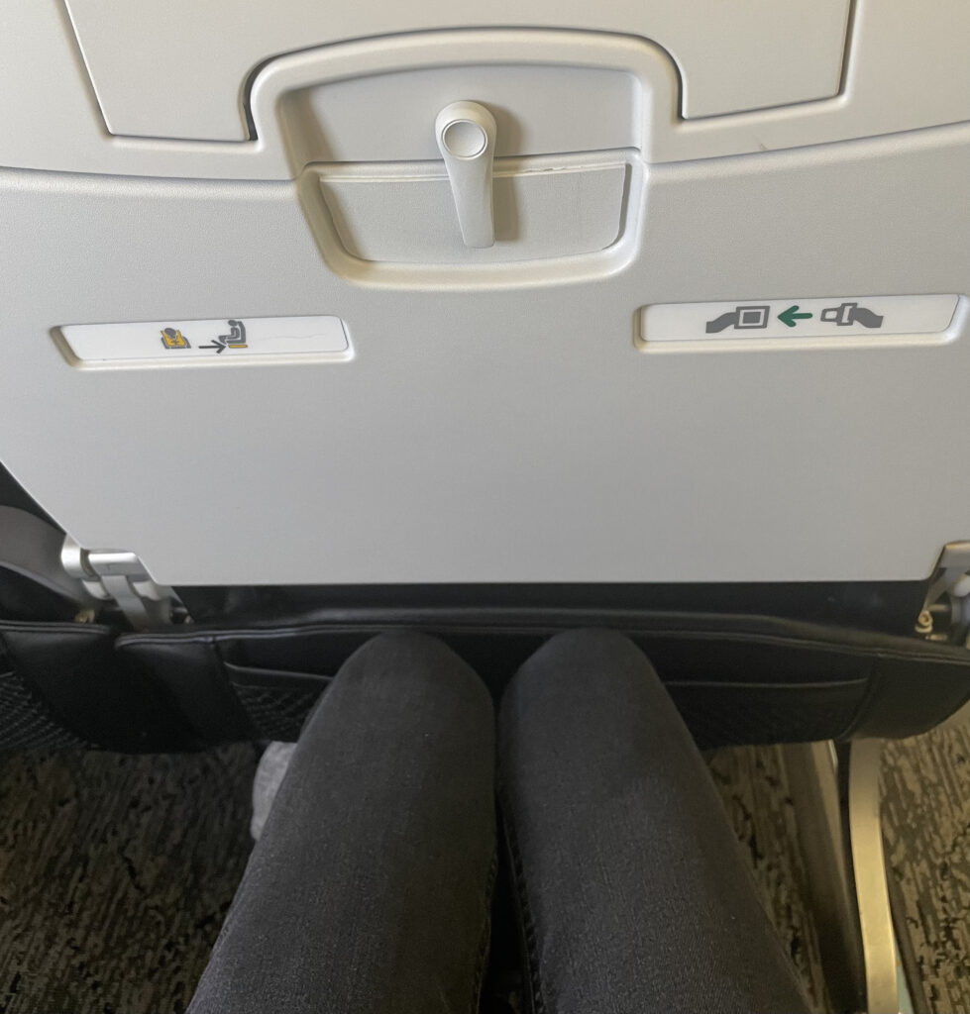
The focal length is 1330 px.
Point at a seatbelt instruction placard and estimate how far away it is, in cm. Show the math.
Location: (796, 320)
Edge pixels: (640, 326), (954, 310)
Size in the image = √((954 − 640)² + (326 − 310)²) = 314 px
Actual size ≈ 12.3 cm
Depth = focal length × actual size / size in the image = 1330 × 12.3 / 314 = 52.1 cm
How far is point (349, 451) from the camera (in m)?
0.59
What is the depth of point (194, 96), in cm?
46.3
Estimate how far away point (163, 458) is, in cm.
59.9
